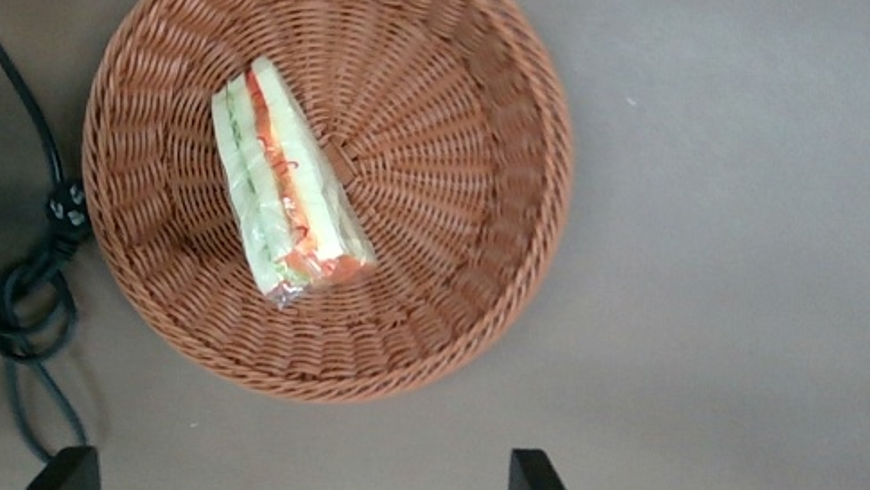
**Question:** Does the sandwich at (282, 200) measure wider than 5 inches across?
1) No
2) Yes
**Answer:** 1) No

**Question:** So how far away from us is the sandwich at (282, 200) in this picture?
1) 29.0 inches
2) 14.7 inches
**Answer:** 2) 14.7 inches

**Question:** distance from camera to the round reddish-brown basket at (483, 65)?
1) 3.7 inches
2) 16.9 inches
3) 7.9 inches
**Answer:** 2) 16.9 inches

